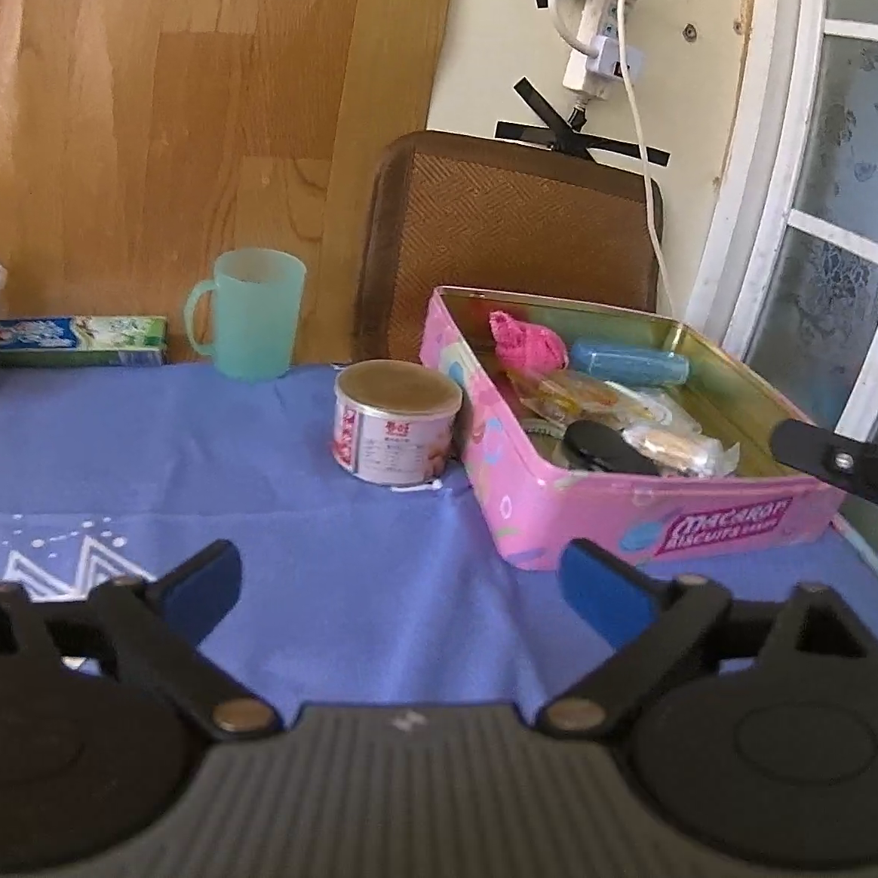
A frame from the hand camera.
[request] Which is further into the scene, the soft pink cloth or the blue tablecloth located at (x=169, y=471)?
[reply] The soft pink cloth.
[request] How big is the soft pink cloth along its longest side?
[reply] 2.9 inches.
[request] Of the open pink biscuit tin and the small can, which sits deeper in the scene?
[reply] The small can.
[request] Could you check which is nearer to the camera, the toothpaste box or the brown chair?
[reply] The toothpaste box.
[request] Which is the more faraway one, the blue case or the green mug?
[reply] The blue case.
